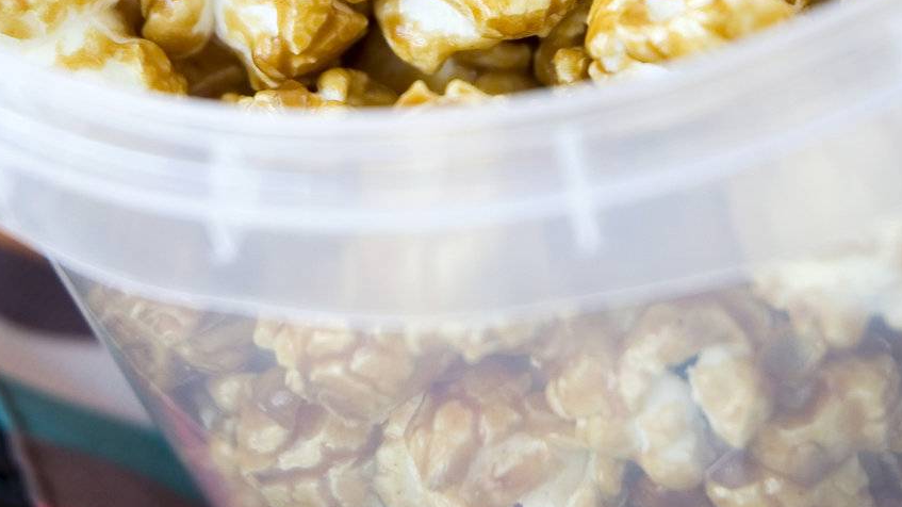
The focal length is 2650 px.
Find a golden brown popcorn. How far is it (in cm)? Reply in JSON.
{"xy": [492, 467], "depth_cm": 31.1}
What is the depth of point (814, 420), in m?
0.31
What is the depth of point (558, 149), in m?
0.28
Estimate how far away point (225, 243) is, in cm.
29.4
